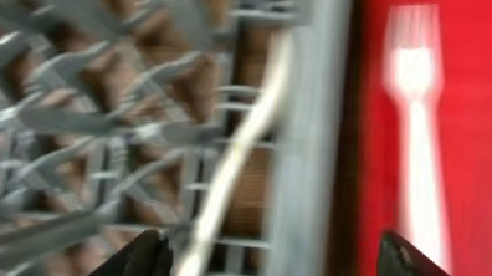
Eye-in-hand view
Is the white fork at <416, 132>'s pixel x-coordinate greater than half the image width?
Yes
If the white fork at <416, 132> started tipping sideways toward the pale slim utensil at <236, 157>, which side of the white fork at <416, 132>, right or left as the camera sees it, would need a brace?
Left
